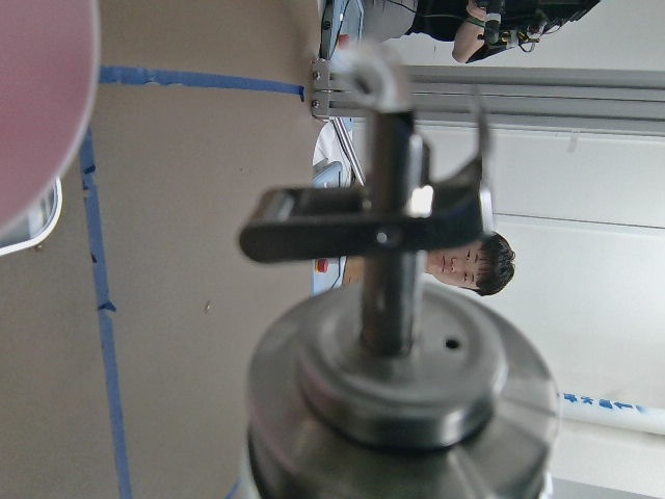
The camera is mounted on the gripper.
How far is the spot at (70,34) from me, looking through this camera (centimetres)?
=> 9.0 centimetres.
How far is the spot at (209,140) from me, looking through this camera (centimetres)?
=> 36.9 centimetres.
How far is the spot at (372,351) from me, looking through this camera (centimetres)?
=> 13.4 centimetres.
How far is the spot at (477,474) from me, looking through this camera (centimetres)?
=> 11.4 centimetres.
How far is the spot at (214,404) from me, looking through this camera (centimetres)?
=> 43.0 centimetres.
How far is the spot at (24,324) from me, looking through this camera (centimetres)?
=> 22.3 centimetres.
